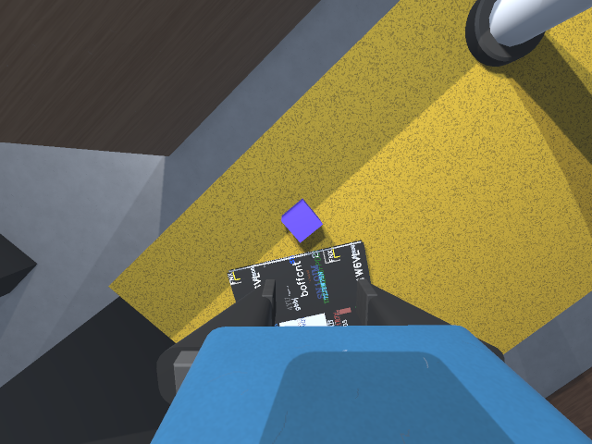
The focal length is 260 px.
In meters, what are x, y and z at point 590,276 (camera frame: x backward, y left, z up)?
(-0.397, -0.455, -0.084)

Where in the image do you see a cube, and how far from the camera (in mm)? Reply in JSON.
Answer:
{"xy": [301, 220], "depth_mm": 328}

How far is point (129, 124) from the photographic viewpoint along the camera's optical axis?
2.159ft

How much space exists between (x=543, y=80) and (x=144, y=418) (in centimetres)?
95.4

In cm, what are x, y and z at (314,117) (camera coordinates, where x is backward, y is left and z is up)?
(-33.7, -2.4, 13.8)

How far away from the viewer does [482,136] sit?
0.35 metres

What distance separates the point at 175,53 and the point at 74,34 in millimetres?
227

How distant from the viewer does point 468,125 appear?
1.132 ft

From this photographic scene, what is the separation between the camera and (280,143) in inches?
13.52

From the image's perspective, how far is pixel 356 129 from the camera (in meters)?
0.34

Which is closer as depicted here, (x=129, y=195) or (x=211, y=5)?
(x=211, y=5)

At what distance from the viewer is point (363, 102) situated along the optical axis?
33.5 centimetres

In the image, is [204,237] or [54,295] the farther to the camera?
[54,295]

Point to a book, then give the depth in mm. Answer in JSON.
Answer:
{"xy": [310, 285], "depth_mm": 376}

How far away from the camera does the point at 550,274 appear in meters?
0.40

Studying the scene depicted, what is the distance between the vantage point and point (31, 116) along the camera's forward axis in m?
0.43

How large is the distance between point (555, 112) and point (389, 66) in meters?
0.23

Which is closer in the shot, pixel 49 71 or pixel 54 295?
pixel 49 71

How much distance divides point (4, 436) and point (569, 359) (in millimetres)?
2059
